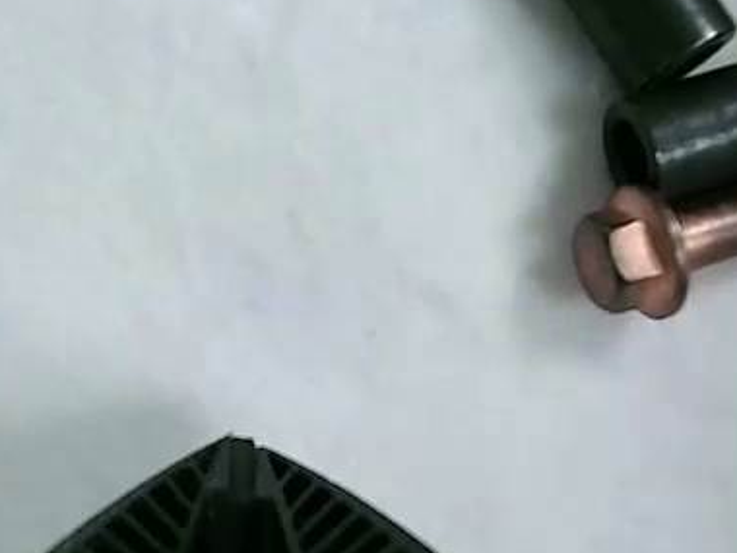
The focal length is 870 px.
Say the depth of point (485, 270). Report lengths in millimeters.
142 mm
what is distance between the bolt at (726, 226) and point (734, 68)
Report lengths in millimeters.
24 mm
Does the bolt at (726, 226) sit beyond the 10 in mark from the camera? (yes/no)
no
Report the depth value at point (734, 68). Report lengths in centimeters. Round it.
14 cm
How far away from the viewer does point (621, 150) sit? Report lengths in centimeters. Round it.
14 cm
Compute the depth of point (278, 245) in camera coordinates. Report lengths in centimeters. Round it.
14 cm
